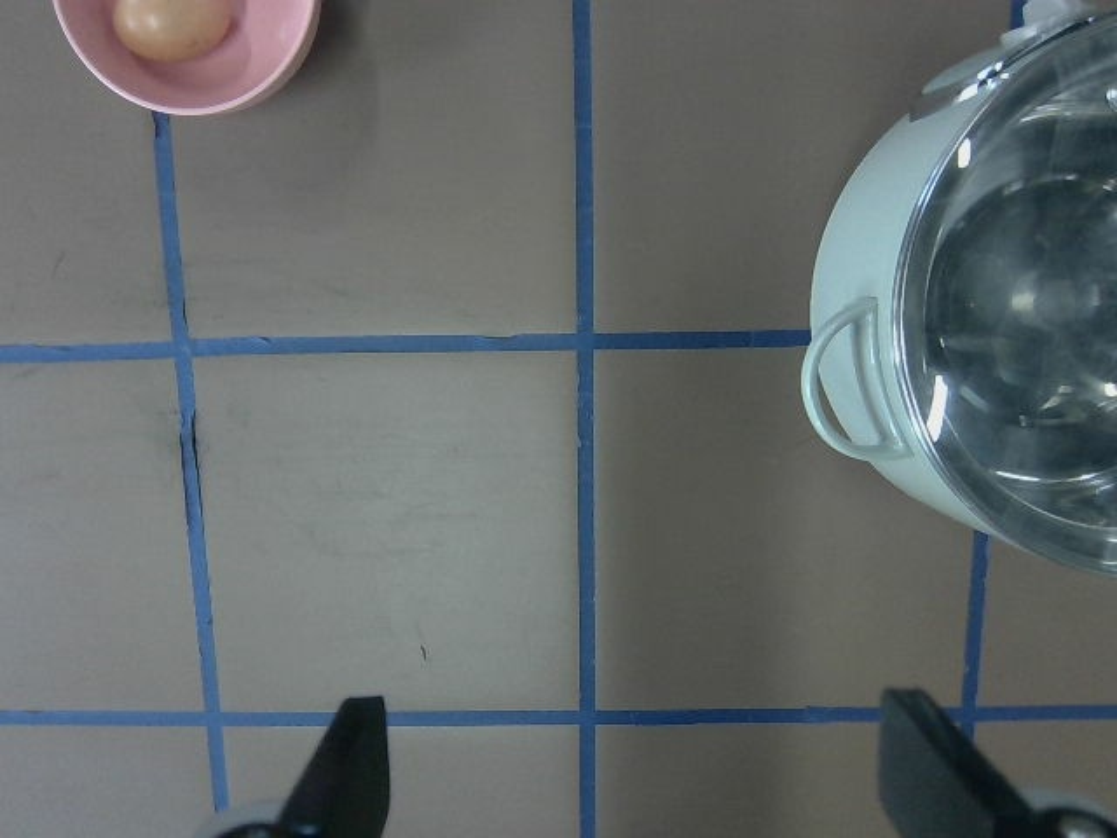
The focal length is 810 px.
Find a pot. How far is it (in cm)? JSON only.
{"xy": [864, 227], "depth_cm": 37.5}
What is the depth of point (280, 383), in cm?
48.8
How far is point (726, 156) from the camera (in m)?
0.462
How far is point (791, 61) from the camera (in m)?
0.453
